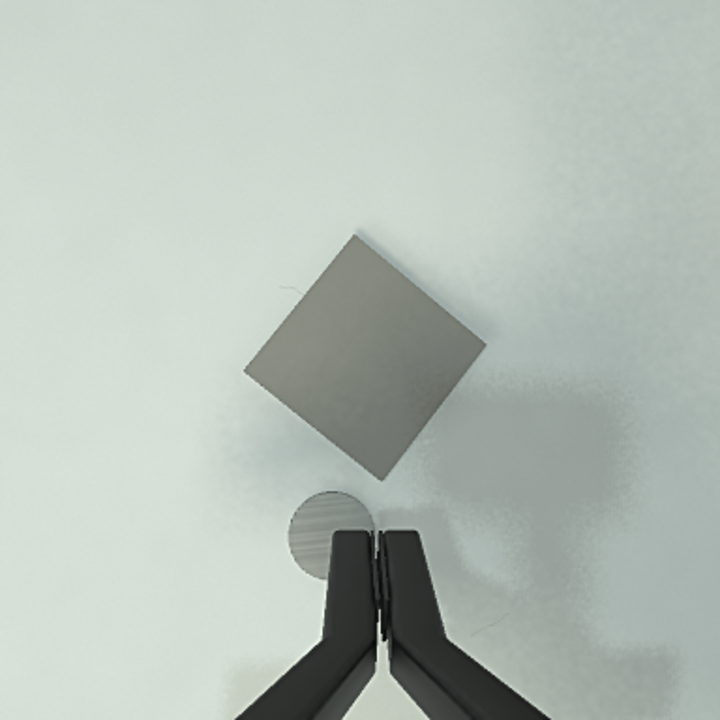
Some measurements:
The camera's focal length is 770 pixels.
Point [452, 227] is located 4.0 inches from the end effector's fingertips.
The tile is located 2.6 inches from the end effector's fingertips.
The coin is located 2.2 inches from the end effector's fingertips.
Point [70, 432] is located 3.6 inches from the end effector's fingertips.
Point [132, 338] is located 3.5 inches from the end effector's fingertips.
